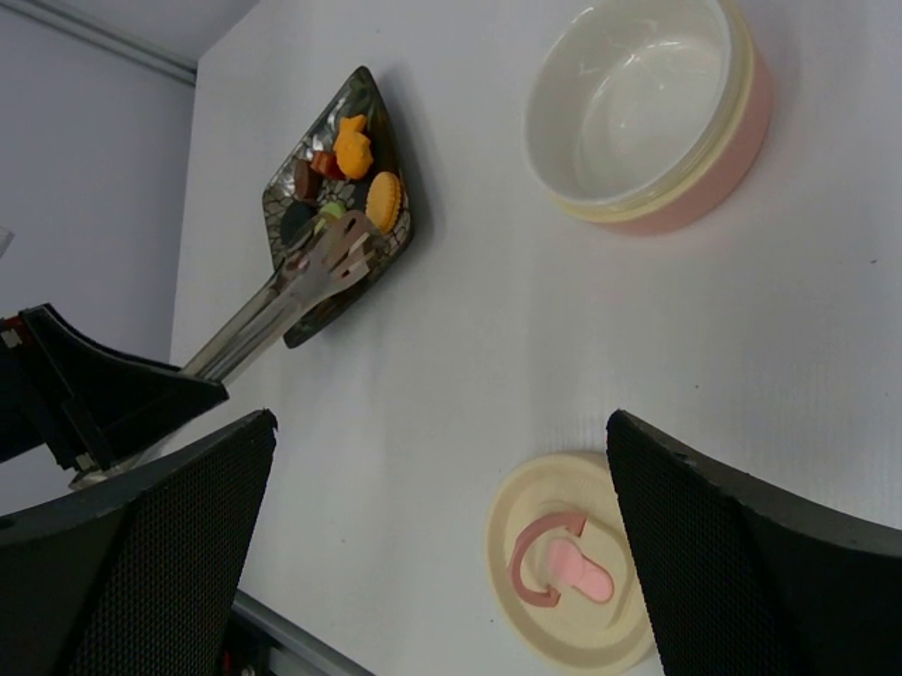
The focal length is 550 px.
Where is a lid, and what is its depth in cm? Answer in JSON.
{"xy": [565, 583], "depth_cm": 29.6}
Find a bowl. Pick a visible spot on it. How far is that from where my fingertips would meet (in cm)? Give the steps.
Where the fingertips would meet: at (437, 417), depth ≈ 14.9 cm
Bowl: at (650, 104), depth ≈ 29.3 cm
Forward = object depth - fingertip depth = 29.3 - 14.9 = 14.4 cm
Right of the fingertips ≈ 11.0 cm
Down from the fingertips ≈ -14.7 cm
Straight-line distance = √(forward² + right² + down²) = √(14.4² + 11.0² + (-14.7)²) = 23.3 cm
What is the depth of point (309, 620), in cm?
48.8
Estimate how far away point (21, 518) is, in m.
0.078
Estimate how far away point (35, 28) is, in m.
0.738
